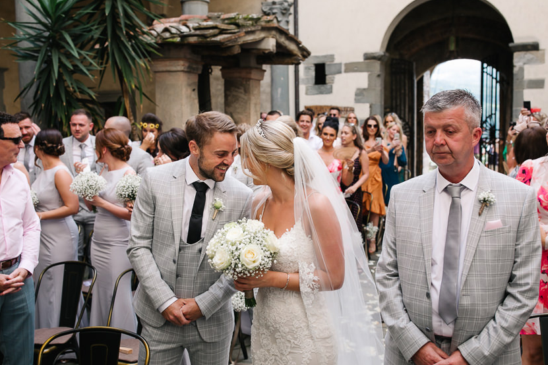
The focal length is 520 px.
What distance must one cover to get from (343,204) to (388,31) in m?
13.4

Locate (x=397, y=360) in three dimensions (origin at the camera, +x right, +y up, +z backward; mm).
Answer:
(600, -863, -2501)

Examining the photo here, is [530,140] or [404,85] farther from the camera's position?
[404,85]

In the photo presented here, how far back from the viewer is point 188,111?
8399mm

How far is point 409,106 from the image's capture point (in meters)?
18.8

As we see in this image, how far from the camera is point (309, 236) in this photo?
2696mm

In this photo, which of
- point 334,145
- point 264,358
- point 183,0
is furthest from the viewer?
point 183,0

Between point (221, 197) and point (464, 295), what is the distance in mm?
1434

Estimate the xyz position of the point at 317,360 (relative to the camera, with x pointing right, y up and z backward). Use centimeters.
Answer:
(22, -91, -264)

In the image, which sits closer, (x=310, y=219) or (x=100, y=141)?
(x=310, y=219)

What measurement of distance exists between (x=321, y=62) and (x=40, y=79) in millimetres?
10173

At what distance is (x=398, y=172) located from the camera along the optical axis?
33.0ft

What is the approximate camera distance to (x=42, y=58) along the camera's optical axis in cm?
644

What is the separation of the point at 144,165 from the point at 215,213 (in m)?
2.89

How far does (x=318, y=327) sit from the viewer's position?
2.67 m

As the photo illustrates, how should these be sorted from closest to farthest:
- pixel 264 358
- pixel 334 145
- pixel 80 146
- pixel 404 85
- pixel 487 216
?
pixel 487 216, pixel 264 358, pixel 80 146, pixel 334 145, pixel 404 85

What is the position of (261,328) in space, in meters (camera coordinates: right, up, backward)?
(-0.07, -0.79, -2.80)

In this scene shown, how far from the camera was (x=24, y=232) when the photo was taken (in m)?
3.61

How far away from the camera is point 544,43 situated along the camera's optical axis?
13.3 meters

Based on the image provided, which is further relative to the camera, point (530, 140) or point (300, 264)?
point (530, 140)

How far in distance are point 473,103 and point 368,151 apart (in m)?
6.57

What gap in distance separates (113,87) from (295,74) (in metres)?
5.27

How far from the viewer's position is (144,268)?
9.64 ft
